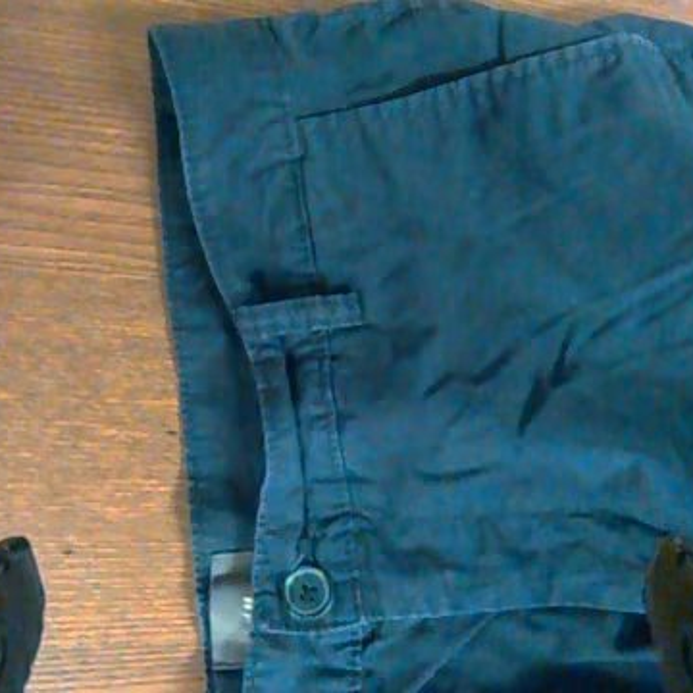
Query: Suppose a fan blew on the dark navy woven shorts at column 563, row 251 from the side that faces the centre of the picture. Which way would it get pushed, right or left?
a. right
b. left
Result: a
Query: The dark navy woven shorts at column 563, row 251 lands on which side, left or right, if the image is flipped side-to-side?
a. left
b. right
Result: a
